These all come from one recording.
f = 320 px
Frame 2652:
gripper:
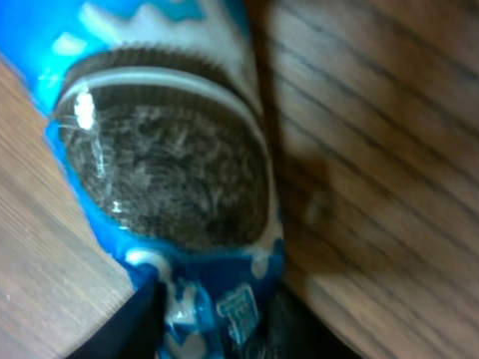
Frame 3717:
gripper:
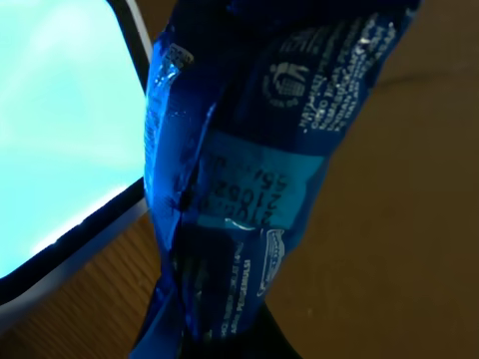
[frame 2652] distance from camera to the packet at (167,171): 2.7 in
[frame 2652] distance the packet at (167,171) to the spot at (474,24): 2.7 in
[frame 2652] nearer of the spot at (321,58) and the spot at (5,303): the spot at (321,58)
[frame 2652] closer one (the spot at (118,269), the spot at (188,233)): the spot at (188,233)
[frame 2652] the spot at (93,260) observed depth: 5.5 in
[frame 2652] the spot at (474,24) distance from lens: 2.6 in
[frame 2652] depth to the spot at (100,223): 2.9 in
